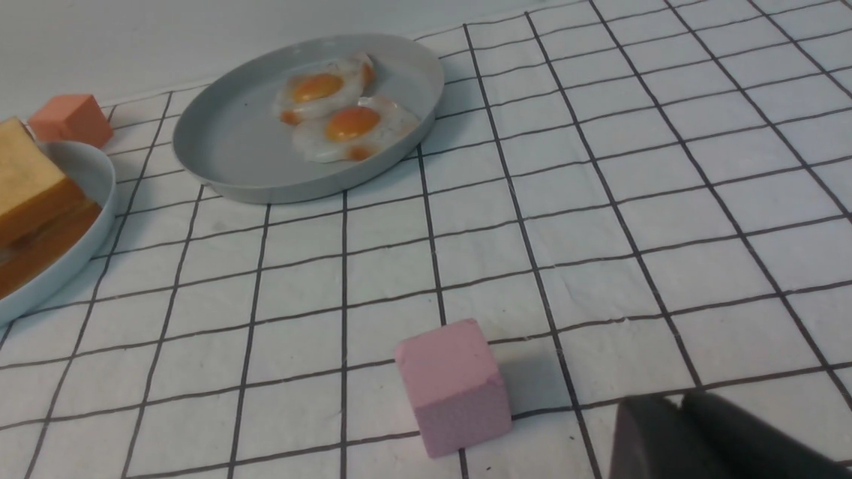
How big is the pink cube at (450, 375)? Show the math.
Actual span: about 4.7 cm
Endpoints: (435, 330), (474, 443)
Span in the image = sqrt((474 - 435)^2 + (443 - 330)^2) = 120 px
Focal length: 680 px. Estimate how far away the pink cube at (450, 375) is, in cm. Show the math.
Distance = focal length * actual span / span in the image = 680 * 4.7 / 120 = 26.6 cm
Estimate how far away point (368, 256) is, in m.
0.362
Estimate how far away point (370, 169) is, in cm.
40.2
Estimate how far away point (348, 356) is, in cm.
31.5
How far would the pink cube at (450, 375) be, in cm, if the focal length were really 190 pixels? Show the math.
Distance = focal length * actual span / span in the image = 190 * 4.7 / 120 = 7.4 cm
